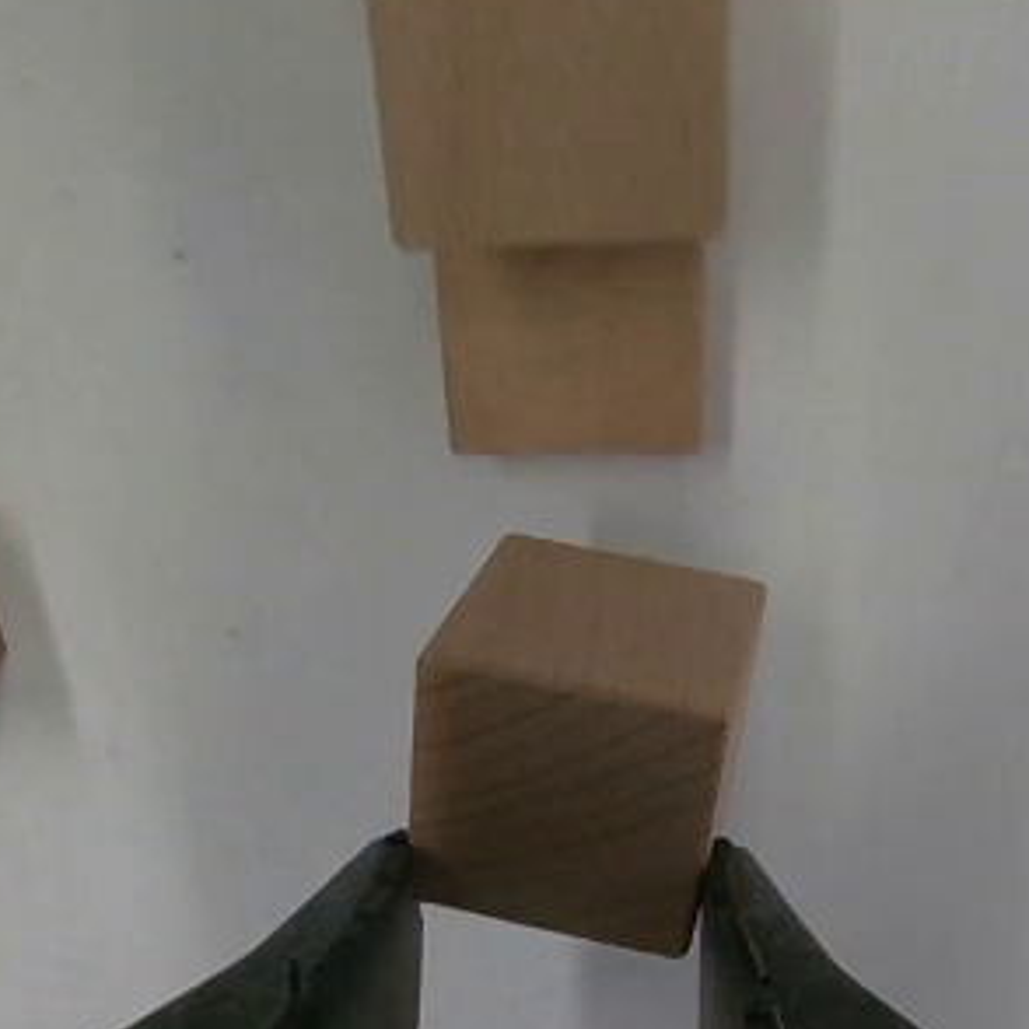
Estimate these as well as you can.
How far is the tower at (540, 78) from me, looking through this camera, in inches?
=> 4.5 in.
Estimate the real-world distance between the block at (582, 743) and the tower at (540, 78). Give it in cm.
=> 5.8 cm.
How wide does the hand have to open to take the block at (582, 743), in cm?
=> 3.0 cm.
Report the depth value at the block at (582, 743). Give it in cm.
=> 13.1 cm.
